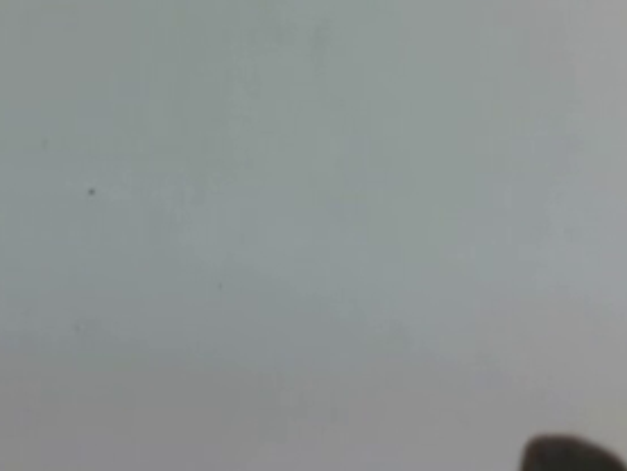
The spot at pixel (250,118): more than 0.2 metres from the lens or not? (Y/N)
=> Y.
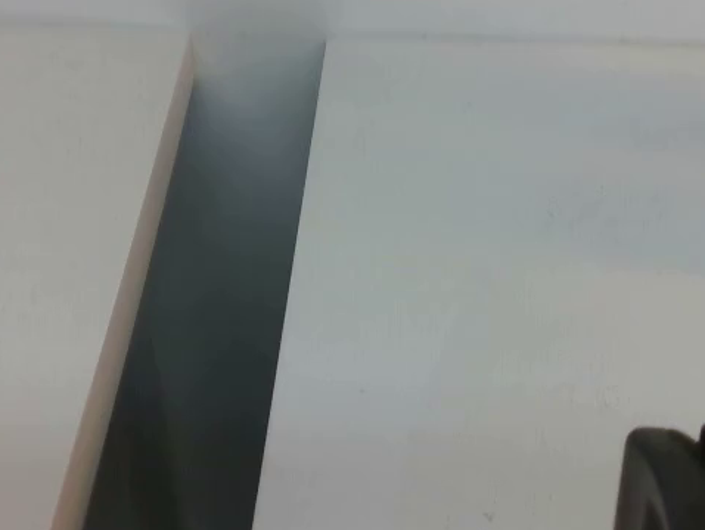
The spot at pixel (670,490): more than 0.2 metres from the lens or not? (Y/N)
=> N.
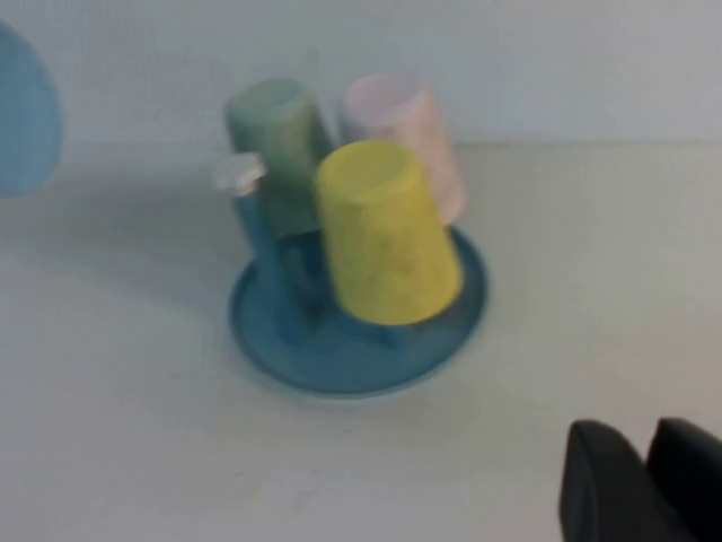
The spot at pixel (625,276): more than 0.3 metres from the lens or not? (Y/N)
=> Y.
